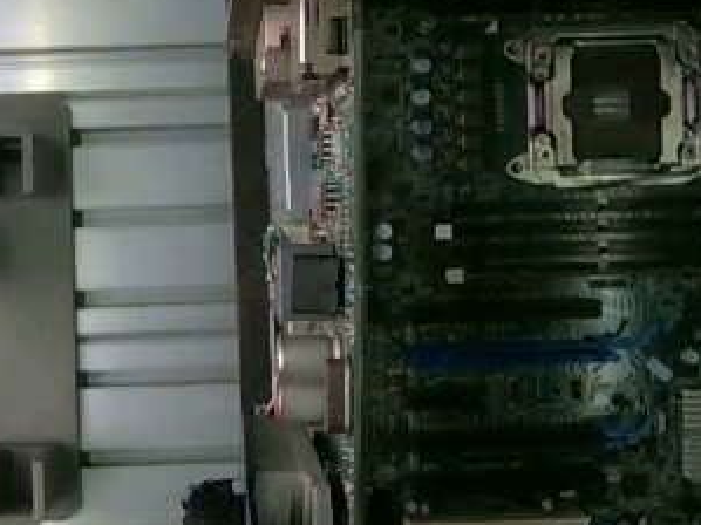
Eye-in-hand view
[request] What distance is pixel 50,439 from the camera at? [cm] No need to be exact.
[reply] The camera sees pixel 50,439 at a depth of 44 centimetres.
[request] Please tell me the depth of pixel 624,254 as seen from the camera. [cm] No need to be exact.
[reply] The range from the camera to pixel 624,254 is 45 centimetres.
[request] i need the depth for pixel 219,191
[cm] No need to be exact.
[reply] The z-distance from the camera to pixel 219,191 is 45 centimetres.
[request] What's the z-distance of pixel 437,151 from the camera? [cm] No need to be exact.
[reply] Relative to the camera, pixel 437,151 sits at a depth of 44 centimetres.
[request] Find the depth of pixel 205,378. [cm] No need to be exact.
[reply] From where the picture was taken, pixel 205,378 is about 45 centimetres away.
